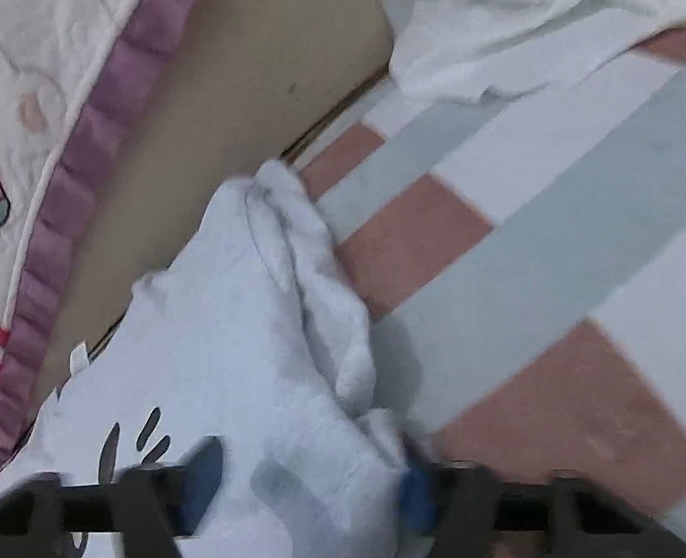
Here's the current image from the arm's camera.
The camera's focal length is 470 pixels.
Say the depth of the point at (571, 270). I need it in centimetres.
15.7
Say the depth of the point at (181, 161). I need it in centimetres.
37.9
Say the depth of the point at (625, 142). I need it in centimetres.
17.3
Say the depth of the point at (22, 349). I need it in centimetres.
42.5
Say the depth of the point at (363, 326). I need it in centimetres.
18.8
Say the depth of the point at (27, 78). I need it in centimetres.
29.9
